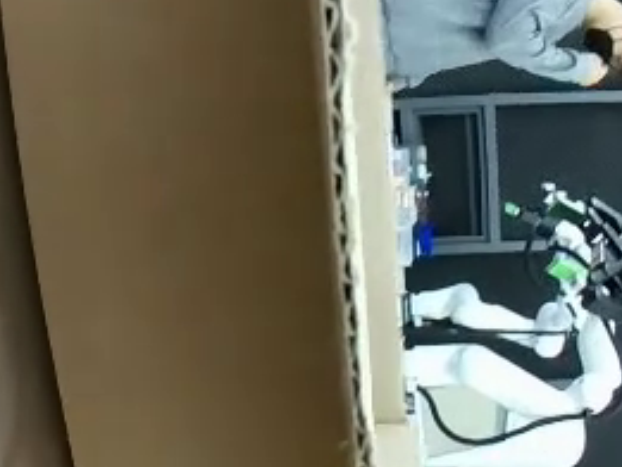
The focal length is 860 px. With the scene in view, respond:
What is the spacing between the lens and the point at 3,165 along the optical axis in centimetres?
24.0

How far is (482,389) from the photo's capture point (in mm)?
2285

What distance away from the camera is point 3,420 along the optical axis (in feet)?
0.766

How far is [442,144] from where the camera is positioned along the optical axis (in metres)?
5.143

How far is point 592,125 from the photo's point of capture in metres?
4.790

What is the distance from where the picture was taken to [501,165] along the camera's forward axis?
4.931 metres

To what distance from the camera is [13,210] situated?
246 millimetres
